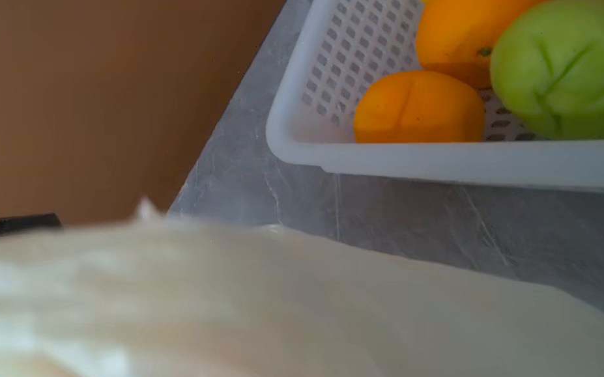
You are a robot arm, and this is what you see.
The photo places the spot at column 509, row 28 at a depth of 29.5 cm.
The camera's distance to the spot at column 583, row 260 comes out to 28.9 cm.
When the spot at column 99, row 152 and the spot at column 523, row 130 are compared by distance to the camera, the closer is the spot at column 523, row 130.
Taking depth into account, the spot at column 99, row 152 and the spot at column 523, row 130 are 44.3 cm apart.
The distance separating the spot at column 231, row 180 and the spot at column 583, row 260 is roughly 31.2 cm.
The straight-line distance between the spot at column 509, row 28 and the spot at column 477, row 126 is 5.3 cm.
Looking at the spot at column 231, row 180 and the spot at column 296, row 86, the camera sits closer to the spot at column 296, row 86.
